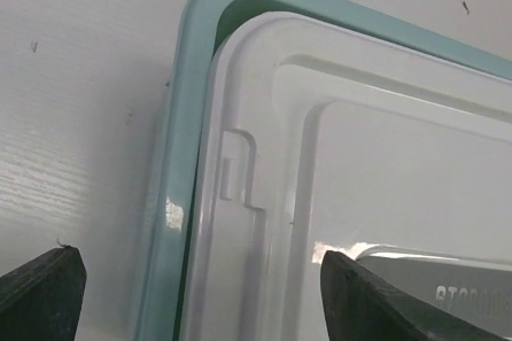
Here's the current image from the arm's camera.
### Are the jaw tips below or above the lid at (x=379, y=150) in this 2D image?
below

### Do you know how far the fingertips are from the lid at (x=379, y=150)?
11.1 cm

